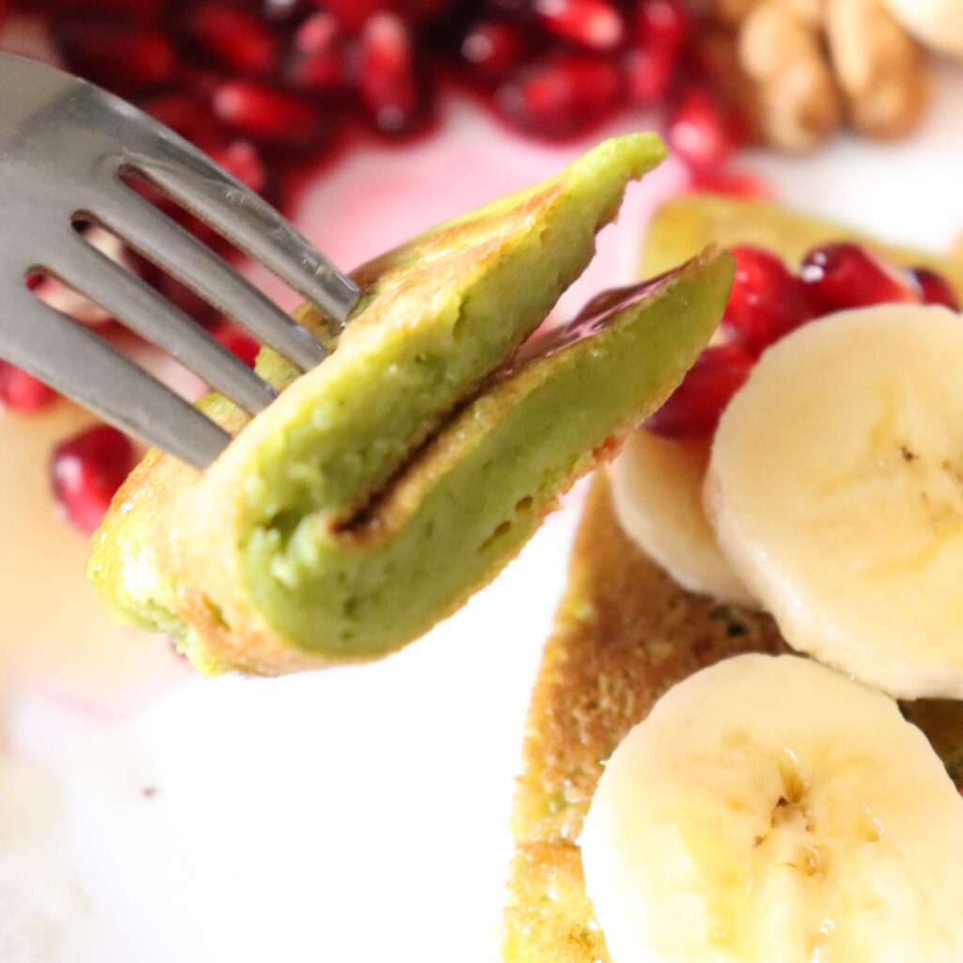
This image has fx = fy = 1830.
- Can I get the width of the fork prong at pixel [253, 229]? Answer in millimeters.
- About 5 mm
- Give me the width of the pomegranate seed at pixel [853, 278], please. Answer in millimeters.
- About 7 mm
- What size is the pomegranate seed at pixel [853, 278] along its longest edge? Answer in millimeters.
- About 14 mm
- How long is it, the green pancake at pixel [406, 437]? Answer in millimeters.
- About 55 mm
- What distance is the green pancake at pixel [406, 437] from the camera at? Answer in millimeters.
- About 147 mm
